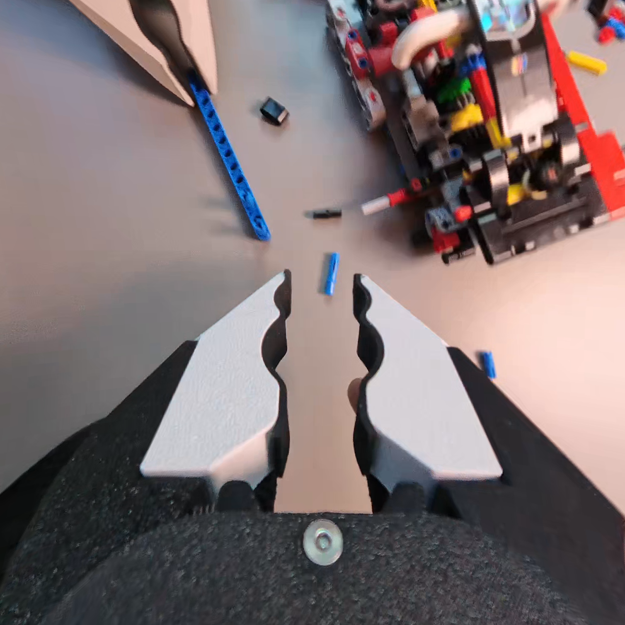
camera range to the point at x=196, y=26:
16 cm.
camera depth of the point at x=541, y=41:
12 cm.
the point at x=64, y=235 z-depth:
19 cm.
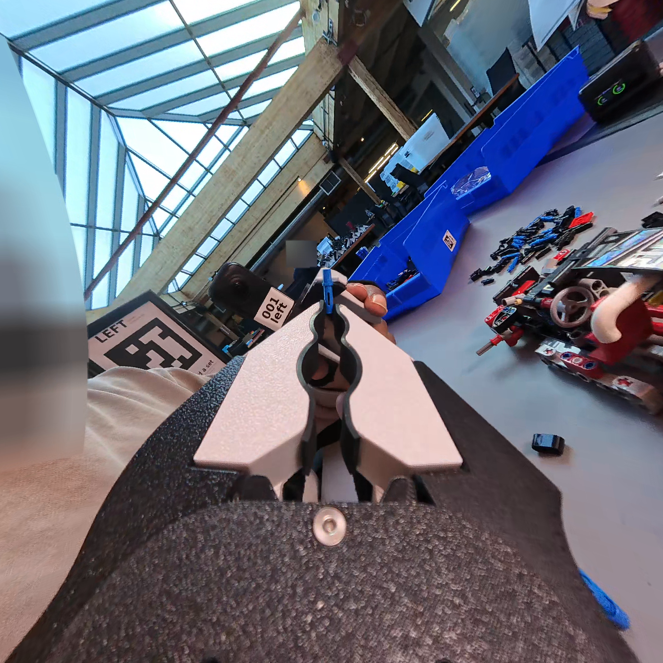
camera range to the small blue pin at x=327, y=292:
15 cm.
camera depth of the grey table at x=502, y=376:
23 cm.
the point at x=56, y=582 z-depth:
16 cm.
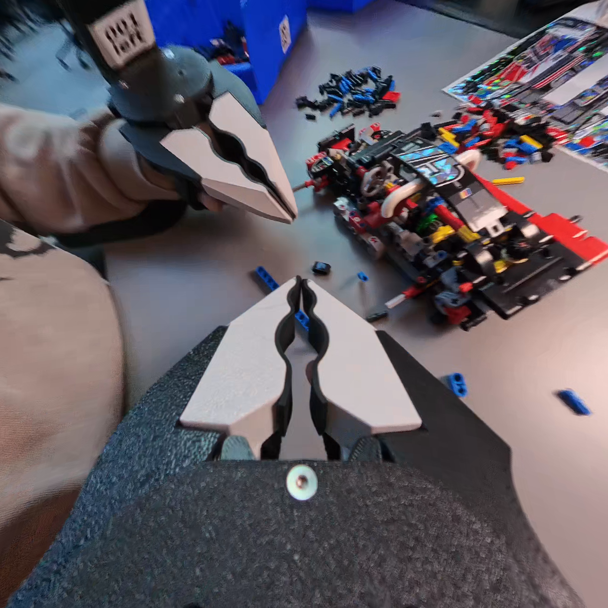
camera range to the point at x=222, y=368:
8 cm.
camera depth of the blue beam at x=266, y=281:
23 cm.
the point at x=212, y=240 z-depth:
27 cm.
